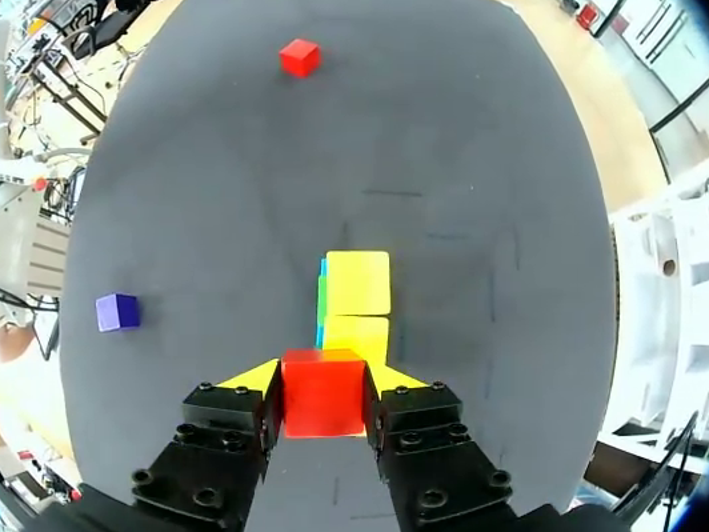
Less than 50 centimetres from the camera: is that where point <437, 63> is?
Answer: Yes.
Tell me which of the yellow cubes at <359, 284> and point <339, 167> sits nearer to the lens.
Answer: The yellow cubes at <359, 284>.
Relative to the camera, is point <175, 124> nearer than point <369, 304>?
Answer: No.
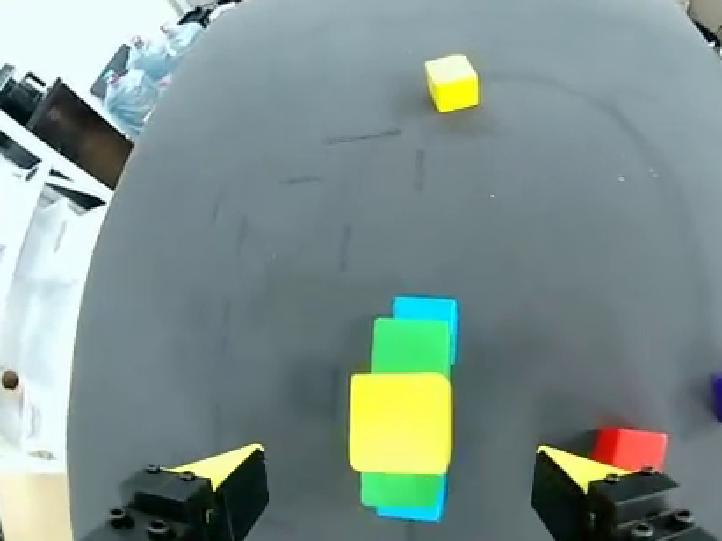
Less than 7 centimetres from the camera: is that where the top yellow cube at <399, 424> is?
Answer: No.
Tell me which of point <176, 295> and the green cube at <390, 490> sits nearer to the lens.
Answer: The green cube at <390, 490>.
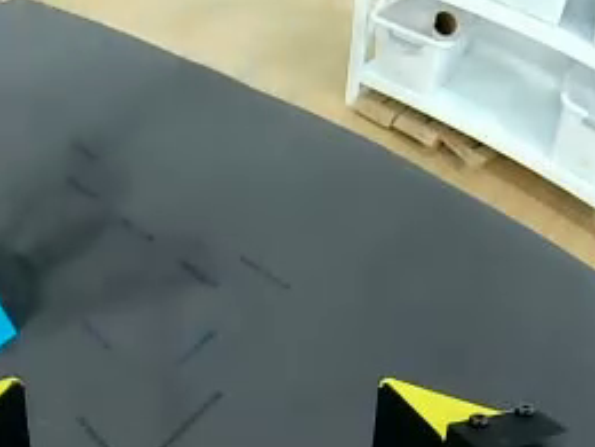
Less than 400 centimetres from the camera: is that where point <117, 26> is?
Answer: Yes.
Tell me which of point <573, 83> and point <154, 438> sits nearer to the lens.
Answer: Point <154, 438>.
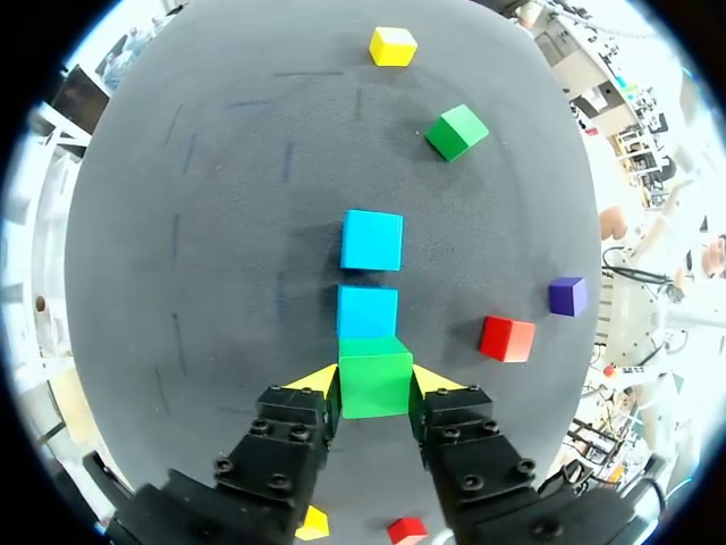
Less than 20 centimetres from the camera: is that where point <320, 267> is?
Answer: Yes.
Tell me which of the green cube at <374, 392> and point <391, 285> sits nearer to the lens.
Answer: The green cube at <374, 392>.
